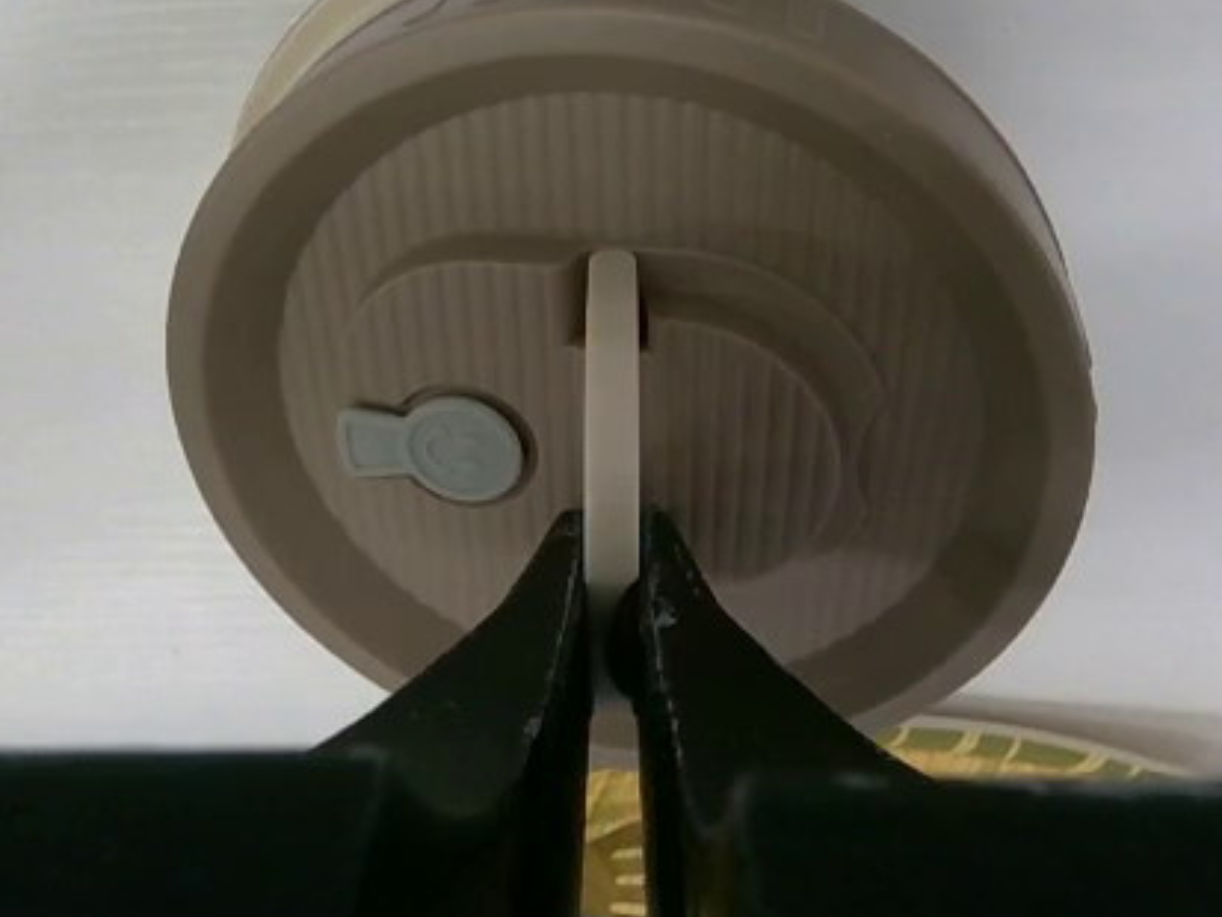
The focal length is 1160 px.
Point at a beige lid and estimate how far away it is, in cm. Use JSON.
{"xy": [865, 391], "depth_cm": 13.6}
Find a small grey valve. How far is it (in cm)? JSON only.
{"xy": [457, 445], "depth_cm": 14.2}
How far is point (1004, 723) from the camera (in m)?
0.313
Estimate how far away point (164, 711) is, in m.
0.289
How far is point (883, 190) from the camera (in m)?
0.122
